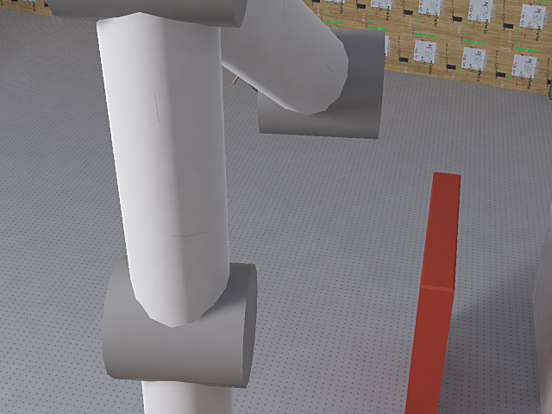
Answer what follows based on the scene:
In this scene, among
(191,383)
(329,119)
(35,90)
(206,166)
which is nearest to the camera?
(206,166)

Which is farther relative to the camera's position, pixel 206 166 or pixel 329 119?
pixel 329 119

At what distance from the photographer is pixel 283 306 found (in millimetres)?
2195

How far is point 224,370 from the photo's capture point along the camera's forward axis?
0.506 m

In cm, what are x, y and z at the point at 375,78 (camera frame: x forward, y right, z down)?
(56.8, 6.8, -8.8)

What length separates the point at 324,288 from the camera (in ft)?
7.440

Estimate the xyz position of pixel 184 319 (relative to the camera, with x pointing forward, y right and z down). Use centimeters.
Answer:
(49.8, -5.5, 6.8)

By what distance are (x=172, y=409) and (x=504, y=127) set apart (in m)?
2.859

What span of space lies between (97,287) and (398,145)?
130.5cm

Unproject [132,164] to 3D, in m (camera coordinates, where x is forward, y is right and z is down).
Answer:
(0.436, -0.076, -0.022)

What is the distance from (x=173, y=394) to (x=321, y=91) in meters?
0.220

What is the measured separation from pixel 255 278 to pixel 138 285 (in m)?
0.090

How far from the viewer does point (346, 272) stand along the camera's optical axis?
7.655ft

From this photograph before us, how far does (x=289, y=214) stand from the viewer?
2610 millimetres

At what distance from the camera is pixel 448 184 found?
1769 millimetres

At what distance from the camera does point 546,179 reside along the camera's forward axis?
2.831 m

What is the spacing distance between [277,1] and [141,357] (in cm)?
22.7

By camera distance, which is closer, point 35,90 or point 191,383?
point 191,383

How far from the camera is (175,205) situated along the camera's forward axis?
448 millimetres

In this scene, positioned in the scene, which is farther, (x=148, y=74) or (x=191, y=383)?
(x=191, y=383)

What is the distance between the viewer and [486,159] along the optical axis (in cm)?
296.1

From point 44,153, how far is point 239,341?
2599 millimetres

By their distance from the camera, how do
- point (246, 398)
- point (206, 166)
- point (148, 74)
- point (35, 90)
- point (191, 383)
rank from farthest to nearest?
1. point (35, 90)
2. point (246, 398)
3. point (191, 383)
4. point (206, 166)
5. point (148, 74)
